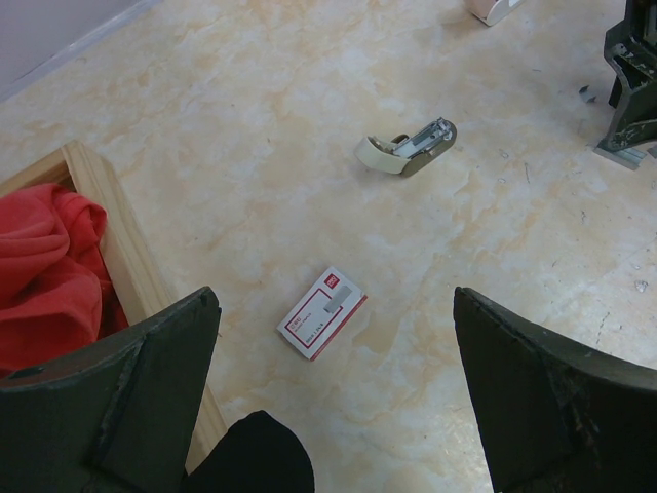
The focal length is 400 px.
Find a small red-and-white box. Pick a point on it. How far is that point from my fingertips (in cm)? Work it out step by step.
Where the fingertips would meet: pixel (336, 298), depth: about 14.9 cm
Small red-and-white box: pixel (334, 298), depth: about 32.2 cm
Forward = object depth - fingertip depth = 32.2 - 14.9 = 17.3 cm
Right of the fingertips: about -0.1 cm
Down from the fingertips: about 2.2 cm
Total distance = sqrt(forward^2 + right^2 + down^2) = sqrt(17.3^2 + (-0.1)^2 + 2.2^2) = 17.4 cm
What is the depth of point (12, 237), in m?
0.241
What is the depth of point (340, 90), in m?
0.391
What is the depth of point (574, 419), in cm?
7.3
